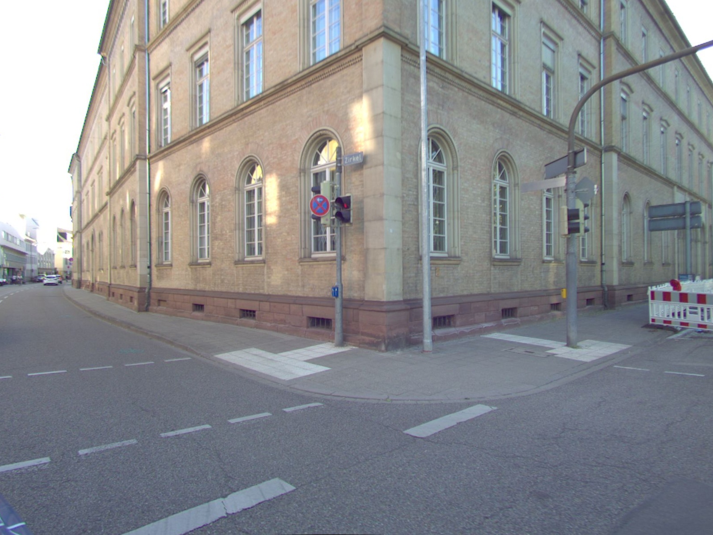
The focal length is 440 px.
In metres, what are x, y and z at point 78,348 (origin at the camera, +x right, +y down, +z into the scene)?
(-6.20, 1.76, 9.58)

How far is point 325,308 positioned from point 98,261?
1150 inches

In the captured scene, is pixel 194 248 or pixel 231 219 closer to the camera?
pixel 231 219

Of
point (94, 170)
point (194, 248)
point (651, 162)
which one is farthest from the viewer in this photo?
point (94, 170)

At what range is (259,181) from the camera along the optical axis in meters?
12.0

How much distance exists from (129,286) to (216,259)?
833cm

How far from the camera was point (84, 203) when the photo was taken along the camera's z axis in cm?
4332

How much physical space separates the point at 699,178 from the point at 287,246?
3025 cm

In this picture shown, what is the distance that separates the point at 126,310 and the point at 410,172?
49.9 feet

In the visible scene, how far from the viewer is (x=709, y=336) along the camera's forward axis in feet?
42.8

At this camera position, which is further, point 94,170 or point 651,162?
point 94,170

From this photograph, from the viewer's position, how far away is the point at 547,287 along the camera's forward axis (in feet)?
44.9

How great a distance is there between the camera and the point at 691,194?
26.9 m

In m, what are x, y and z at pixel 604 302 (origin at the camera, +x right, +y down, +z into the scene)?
(9.21, 1.27, 17.07)

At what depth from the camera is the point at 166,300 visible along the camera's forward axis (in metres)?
15.7

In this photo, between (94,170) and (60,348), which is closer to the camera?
(60,348)

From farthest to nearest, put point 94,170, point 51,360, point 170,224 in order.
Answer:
point 94,170
point 170,224
point 51,360

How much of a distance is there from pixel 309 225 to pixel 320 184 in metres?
1.05

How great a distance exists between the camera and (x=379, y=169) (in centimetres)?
856

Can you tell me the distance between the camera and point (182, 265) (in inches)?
589

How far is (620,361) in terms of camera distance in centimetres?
869

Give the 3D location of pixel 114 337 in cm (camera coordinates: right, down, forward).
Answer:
(-649, 183, 1160)

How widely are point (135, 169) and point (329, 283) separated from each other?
41.5 feet
